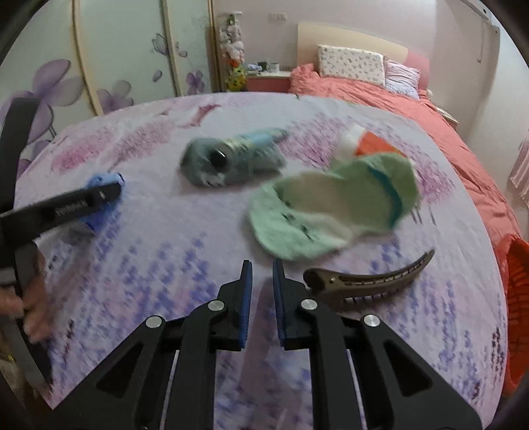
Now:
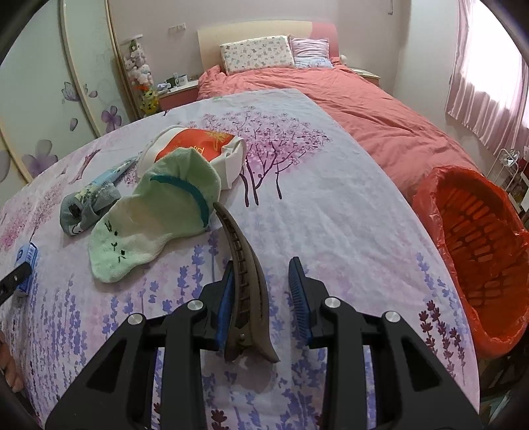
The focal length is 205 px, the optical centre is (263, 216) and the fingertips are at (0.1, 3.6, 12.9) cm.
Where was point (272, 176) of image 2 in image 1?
[425, 203]
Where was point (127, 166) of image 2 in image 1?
[282, 135]
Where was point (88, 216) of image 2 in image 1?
[240, 171]
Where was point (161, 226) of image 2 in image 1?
[350, 215]
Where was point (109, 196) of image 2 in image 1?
[277, 161]
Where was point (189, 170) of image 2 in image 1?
[402, 177]
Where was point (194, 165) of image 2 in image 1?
[407, 175]
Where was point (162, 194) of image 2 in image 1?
[363, 186]
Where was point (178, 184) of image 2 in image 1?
[385, 184]
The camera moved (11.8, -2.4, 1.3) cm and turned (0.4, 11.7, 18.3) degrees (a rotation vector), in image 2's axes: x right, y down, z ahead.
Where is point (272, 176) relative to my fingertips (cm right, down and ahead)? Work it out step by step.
Same point in image 1: (425, 203)
Lens distortion: too large to triangulate
Depth ≈ 18.6 cm
Right of the camera = (x - centre x) · depth / focal length = (272 - 263) · 18.6 / 205 = 0.8 cm
Down from the camera = (y - centre y) · depth / focal length = (176 - 216) · 18.6 / 205 = -3.6 cm
From the fingertips = (right, down, depth) - fingertips = (0.8, -3.6, 18.6) - (0.1, 3.6, 12.9) = (0.7, -7.2, 5.7) cm
Would the fingertips close on that exact spot? no
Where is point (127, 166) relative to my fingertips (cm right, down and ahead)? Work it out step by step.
Same point in image 1: (282, 135)
Lens distortion: too large to triangulate
Depth ≈ 21.4 cm
Right of the camera ≈ -17.6 cm
Down from the camera ≈ -6.4 cm
From the fingertips = (right, down, depth) - fingertips = (-17.6, -6.4, 21.4) - (0.1, 3.6, 12.9) = (-17.7, -10.0, 8.5) cm
Would the fingertips close on that exact spot? no
